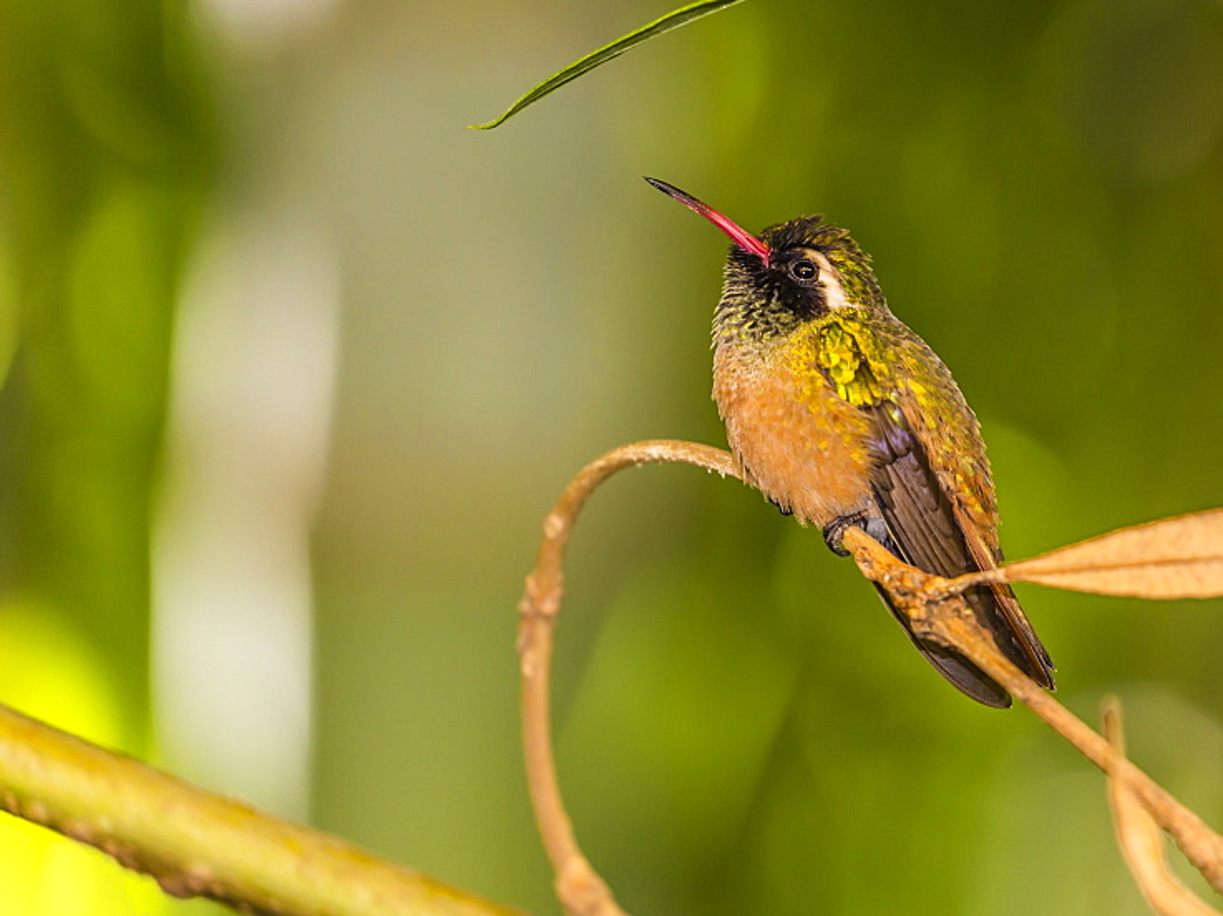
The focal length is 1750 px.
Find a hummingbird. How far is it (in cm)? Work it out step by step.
Location: (860, 422)
Opposite edges: (651, 178), (1044, 686)
Size in pixels = sqrt((1044 - 651)^2 + (686 - 178)^2) = 642 px
True size: about 9.8 cm
Depth = focal length * true size / size in pixels = 1750 * 9.8 / 642 = 26.7 cm
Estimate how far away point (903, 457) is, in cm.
26.6
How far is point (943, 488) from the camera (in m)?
0.267
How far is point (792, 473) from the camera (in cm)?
26.4
